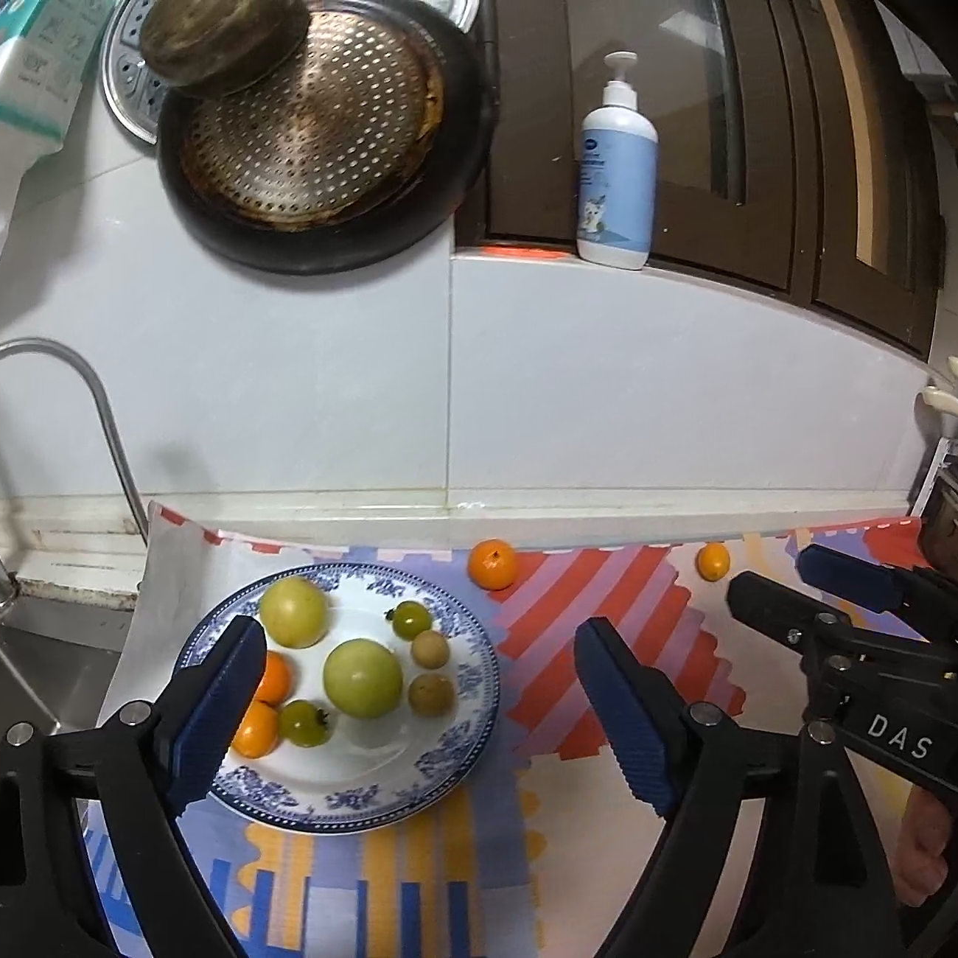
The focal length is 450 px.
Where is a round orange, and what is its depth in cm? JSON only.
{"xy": [713, 560], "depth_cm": 34.7}
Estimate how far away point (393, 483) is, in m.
0.375
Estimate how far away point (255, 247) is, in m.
0.247
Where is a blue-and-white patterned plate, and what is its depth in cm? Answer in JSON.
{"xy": [378, 769], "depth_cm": 22.6}
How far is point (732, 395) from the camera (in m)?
0.326
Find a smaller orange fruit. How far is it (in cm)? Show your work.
Position in the image: (492, 567)
Endpoints: (492, 539), (492, 590)
Size in pixels = 590 − 539 = 51 px
Actual size ≈ 4.0 cm
Distance = focal length × actual size ÷ size in pixels = 450 × 4.0 ÷ 51 = 35.3 cm
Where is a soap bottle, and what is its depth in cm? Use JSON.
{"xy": [619, 141], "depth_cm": 22.7}
